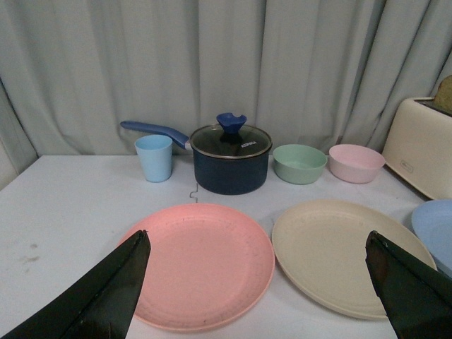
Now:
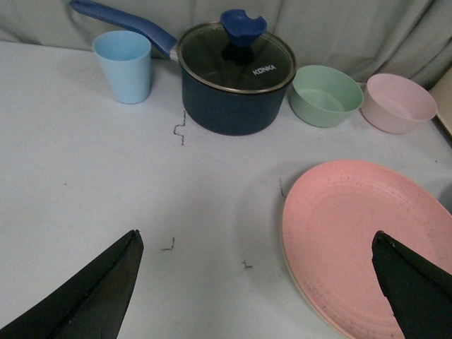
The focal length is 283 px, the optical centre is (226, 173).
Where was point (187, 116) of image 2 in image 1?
[199, 186]
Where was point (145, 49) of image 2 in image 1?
[168, 143]
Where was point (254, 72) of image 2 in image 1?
[242, 146]
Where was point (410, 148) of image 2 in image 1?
[374, 191]
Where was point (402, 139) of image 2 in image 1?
[367, 186]
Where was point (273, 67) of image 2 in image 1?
[255, 142]
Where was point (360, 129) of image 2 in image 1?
[332, 183]
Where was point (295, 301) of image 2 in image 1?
[292, 294]
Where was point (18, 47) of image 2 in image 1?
[79, 157]
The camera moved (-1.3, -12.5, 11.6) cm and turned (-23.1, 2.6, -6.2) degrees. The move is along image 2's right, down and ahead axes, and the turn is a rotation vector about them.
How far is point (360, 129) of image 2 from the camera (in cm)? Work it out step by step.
In image 1: (332, 183)
Lens distortion: small
Without the rotation = (332, 183) rotated by (23.1, -2.6, 6.2) degrees = (328, 77)
Disparity in y = 77 - 129 = -52 px
Pixels from centre = 77 - 173 = -96 px
Depth = (focal length · move down - pixels from centre · move ahead) / disparity = (283 · (-12.5) - (-96) · 11.6) / (-52) = (-3537.5 - (-1113.6)) / (-52) = -2423.9 / (-52) = 46.6 cm
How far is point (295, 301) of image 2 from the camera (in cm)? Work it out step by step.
In image 1: (292, 294)
Lens distortion: small
Without the rotation = (292, 294) rotated by (23.1, -2.6, 6.2) degrees = (267, 178)
Disparity in y = 178 - 301 = -123 px
Pixels from centre = 178 - 173 = 5 px
Depth = (focal length · move down - pixels from centre · move ahead) / disparity = (283 · (-12.5) - 5 · 11.6) / (-123) = (-3537.5 - 58) / (-123) = -3595.5 / (-123) = 29.2 cm
